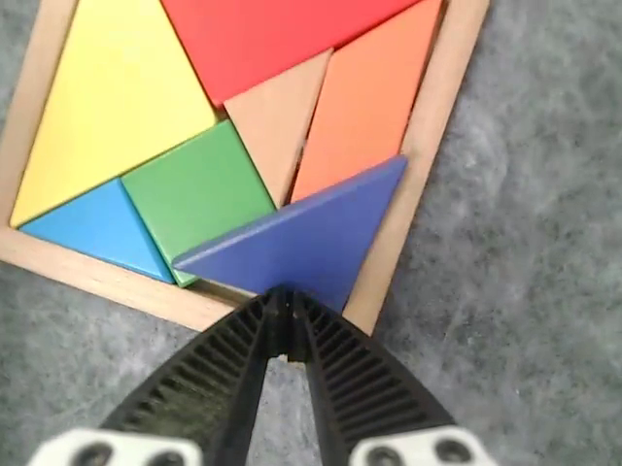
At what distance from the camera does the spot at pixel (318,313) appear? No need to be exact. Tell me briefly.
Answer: About 0.12 m from the camera.
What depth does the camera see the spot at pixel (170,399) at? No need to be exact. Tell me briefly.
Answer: Roughly 0.09 m from the viewpoint.
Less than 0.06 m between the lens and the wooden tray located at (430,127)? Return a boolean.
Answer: false
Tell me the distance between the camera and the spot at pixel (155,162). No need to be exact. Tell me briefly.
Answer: About 0.13 m from the camera.
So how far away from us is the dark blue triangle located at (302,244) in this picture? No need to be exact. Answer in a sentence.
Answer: It's 0.12 m away.
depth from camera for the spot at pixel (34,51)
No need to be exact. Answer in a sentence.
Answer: It's about 0.13 m away.
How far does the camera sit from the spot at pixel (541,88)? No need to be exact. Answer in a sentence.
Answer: I'd say 0.13 m.
